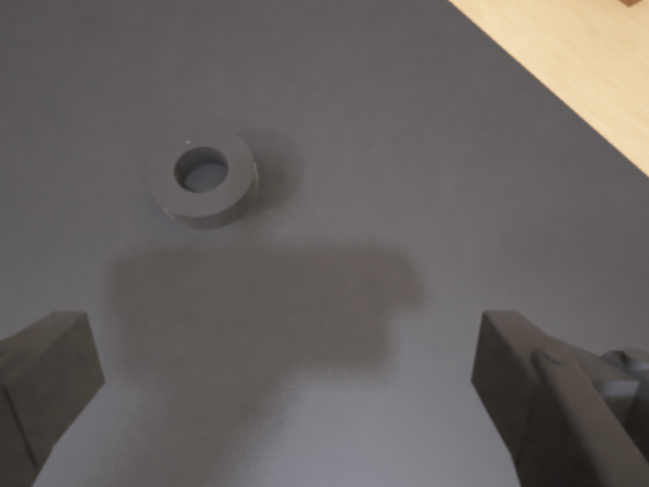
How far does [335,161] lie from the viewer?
0.238m

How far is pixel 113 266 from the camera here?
207 mm

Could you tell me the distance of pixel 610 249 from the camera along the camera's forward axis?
0.223 meters

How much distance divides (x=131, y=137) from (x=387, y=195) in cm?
17.6

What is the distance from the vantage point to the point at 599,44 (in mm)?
1612

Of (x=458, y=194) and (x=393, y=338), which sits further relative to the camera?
(x=458, y=194)

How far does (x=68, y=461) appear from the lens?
17.3cm

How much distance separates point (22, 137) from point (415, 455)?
307 mm

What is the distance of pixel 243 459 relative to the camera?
0.176 m

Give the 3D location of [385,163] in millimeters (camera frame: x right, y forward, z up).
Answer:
(42, 239, 55)

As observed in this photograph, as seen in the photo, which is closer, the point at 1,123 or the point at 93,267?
the point at 93,267

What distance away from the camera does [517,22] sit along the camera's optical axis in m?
1.644

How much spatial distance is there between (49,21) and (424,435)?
0.389 meters

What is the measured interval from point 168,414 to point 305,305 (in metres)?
0.087

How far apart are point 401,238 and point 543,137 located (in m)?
0.136

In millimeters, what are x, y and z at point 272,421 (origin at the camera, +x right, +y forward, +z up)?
(-26, 182, -89)

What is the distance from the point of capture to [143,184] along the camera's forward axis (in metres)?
0.226

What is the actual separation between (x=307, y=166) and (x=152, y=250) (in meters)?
0.109

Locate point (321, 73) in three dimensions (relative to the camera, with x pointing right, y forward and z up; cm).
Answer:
(-0.3, 26.5, 12.9)

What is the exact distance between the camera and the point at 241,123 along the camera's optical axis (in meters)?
0.246
